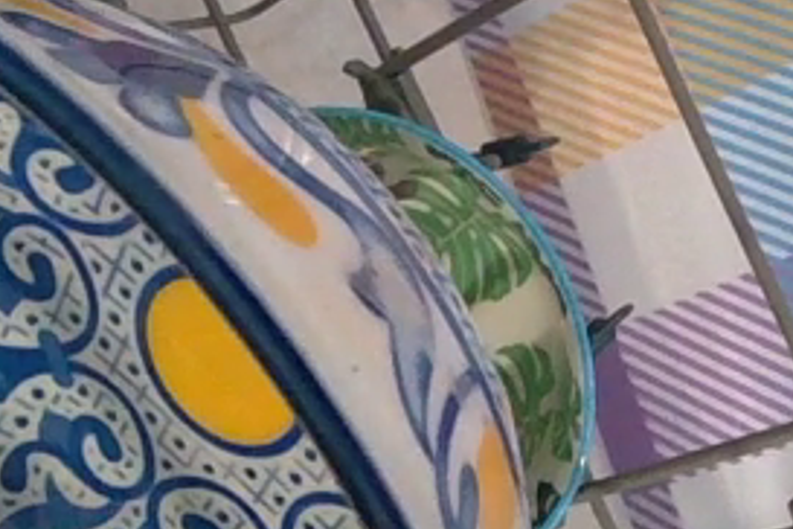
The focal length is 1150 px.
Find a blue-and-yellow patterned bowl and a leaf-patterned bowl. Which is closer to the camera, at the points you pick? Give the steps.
Blue-and-yellow patterned bowl: pixel (18, 388), depth ≈ 14.4 cm
Leaf-patterned bowl: pixel (483, 233), depth ≈ 24.9 cm
Comparison: 14.4 < 24.9
Closer to the camera: blue-and-yellow patterned bowl
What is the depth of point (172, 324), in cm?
13.6
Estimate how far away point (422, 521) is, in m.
0.067
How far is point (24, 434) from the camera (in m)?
0.145
